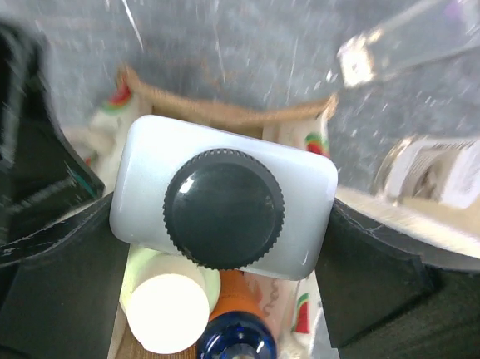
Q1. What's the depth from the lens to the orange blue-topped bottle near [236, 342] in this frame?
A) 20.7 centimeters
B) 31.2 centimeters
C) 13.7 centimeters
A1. A

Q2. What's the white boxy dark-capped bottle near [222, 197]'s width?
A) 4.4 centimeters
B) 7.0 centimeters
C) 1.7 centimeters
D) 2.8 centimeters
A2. A

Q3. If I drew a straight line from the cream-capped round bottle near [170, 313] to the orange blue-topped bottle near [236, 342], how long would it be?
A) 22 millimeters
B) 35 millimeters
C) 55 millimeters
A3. C

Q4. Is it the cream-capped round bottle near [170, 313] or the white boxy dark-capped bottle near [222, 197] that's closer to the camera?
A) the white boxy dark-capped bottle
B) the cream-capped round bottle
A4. A

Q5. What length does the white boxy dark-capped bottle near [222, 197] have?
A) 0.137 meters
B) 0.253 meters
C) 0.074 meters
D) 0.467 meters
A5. C

